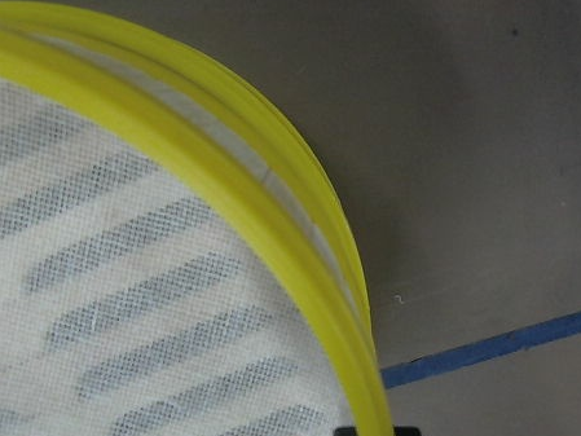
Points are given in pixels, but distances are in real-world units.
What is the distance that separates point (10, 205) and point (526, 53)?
189 mm

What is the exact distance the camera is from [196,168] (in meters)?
0.11

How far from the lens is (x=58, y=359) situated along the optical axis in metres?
0.16

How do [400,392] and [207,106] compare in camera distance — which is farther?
[400,392]

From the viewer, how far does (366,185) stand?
0.800ft

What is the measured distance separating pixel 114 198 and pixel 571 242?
18.8 cm

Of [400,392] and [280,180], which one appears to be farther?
[400,392]

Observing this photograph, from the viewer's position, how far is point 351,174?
243 millimetres

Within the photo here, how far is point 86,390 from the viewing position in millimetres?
161

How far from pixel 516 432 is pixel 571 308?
62 mm

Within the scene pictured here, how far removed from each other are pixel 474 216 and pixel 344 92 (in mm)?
73

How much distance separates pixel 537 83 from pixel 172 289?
0.17 meters

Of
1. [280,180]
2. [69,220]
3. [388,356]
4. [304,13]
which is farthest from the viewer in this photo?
[388,356]

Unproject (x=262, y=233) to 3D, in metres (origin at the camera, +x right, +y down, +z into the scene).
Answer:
(-0.005, 0.003, 0.111)

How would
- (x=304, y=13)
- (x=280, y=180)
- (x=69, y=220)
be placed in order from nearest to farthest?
(x=280, y=180)
(x=69, y=220)
(x=304, y=13)

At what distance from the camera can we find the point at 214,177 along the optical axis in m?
0.11

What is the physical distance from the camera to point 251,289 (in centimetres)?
15.1

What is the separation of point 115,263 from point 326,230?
0.189 ft

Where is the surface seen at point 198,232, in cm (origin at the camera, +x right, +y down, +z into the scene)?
(-2.2, 0.4, 14.9)

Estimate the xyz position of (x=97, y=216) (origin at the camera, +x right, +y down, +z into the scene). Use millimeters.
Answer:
(-47, 0, 151)

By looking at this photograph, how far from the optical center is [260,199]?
0.11 metres

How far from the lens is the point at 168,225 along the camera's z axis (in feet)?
0.49

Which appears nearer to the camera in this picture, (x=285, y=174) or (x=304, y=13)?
(x=285, y=174)
